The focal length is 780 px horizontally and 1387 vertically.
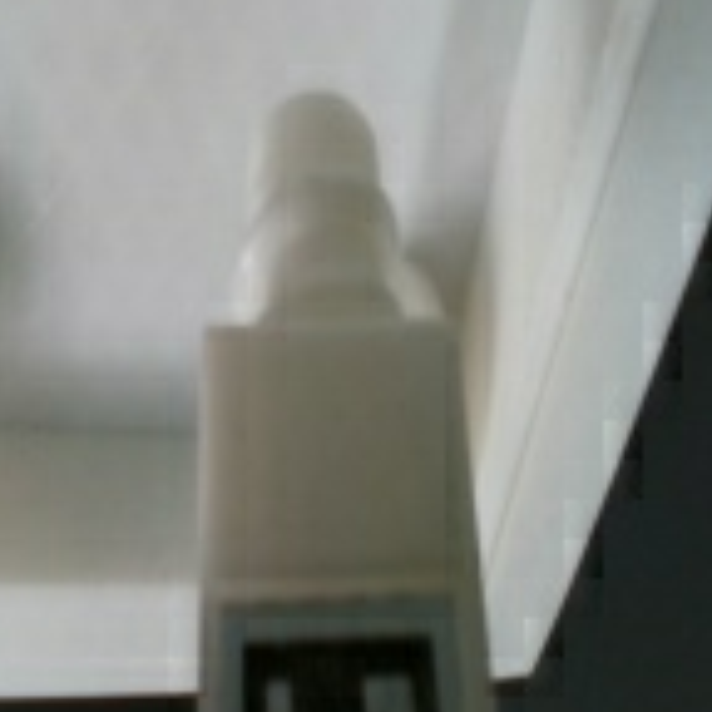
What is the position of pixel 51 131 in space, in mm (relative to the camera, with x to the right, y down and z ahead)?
(-59, -25, 149)

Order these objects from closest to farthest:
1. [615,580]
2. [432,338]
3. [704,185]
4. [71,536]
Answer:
1. [432,338]
2. [704,185]
3. [71,536]
4. [615,580]

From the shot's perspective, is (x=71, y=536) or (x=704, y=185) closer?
(x=704, y=185)

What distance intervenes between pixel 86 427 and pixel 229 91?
62mm

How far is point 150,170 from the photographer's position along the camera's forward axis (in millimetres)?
156

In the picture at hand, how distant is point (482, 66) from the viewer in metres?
0.156

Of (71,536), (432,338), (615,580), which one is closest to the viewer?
(432,338)

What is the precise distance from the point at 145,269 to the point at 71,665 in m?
0.055

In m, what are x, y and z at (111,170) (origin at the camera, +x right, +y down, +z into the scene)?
(-0.049, -0.021, 0.155)

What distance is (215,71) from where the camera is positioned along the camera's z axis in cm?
14.9

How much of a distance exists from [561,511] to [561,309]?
0.036 m

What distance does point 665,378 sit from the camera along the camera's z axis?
0.203 metres

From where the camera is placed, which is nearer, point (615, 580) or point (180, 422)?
point (180, 422)

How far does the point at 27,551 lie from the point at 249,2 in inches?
3.17

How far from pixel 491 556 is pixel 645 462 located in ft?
0.199

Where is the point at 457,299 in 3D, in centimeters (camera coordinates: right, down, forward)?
(2.3, -0.7, 17.9)

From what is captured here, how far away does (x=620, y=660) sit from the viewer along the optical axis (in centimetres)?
25.9

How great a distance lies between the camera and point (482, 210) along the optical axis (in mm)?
170

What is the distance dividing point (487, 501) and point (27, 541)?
0.100m

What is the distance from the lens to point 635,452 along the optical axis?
0.706 ft

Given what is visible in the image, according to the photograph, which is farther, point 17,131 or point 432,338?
point 17,131

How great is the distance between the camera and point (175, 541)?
6.68 inches

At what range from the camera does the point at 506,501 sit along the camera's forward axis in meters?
0.172
